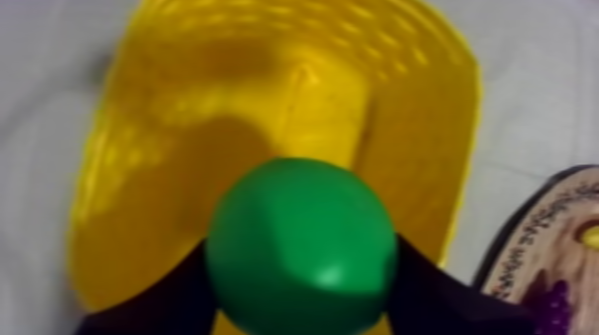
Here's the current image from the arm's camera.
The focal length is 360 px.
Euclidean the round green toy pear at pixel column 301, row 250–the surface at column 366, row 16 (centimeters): 17.5
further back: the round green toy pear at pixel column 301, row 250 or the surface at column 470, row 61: surface at column 470, row 61
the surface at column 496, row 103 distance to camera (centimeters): 28.8
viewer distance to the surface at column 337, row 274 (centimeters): 9.6
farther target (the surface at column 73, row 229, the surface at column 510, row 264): surface at column 510, row 264
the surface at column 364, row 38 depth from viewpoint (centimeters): 23.9
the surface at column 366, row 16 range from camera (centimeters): 21.5
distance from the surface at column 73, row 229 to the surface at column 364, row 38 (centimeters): 22.4
